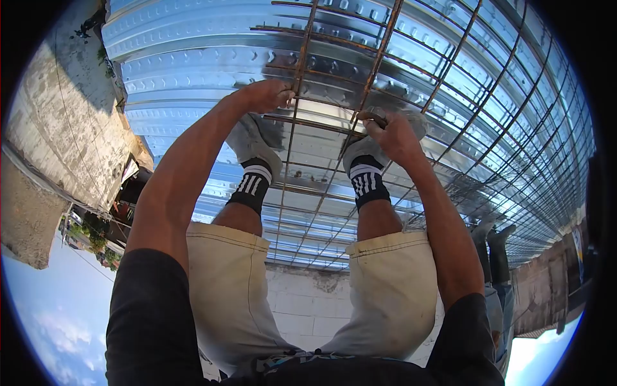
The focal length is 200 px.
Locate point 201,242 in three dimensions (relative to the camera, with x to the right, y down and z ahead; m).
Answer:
(-0.149, 0.060, 0.267)

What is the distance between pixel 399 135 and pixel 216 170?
652mm

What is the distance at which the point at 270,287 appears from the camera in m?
1.724

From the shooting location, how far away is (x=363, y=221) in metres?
0.393

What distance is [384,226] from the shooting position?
0.356m

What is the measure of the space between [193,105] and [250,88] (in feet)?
0.857

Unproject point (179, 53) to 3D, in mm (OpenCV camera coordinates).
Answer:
(-316, -388, 329)

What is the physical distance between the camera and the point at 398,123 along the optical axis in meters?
0.277

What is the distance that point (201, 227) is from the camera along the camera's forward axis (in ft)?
0.928

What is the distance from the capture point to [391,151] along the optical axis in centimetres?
28.9

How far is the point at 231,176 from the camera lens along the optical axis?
710mm

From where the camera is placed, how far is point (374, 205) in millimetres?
404

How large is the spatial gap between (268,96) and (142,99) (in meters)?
0.482

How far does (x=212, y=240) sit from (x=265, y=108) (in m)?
0.255

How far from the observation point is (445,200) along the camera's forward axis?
0.242 m

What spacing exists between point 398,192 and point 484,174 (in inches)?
21.09

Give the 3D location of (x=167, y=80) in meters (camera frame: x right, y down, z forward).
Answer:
(-0.385, -0.352, 0.393)
